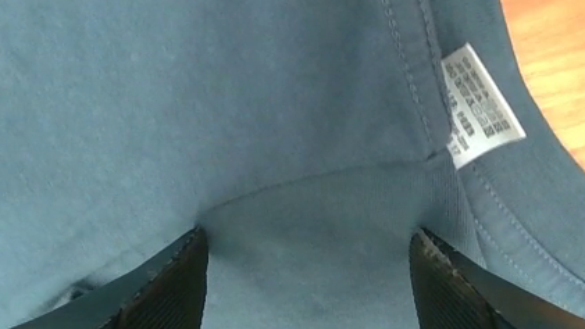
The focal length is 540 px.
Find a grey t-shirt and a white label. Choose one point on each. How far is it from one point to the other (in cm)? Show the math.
Grey t-shirt: at (145, 40), depth: about 13.6 cm
White label: at (484, 118), depth: about 13.8 cm
Gap across the image: about 8.9 cm
Depth gap = 13.8 - 13.6 = 0.2 cm
Total distance = sqrt(gap across the image^2 + depth gap^2) = sqrt(8.9^2 + 0.2^2) = 8.9 cm
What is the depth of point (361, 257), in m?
0.15
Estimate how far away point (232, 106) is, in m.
0.14
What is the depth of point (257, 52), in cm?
13.4
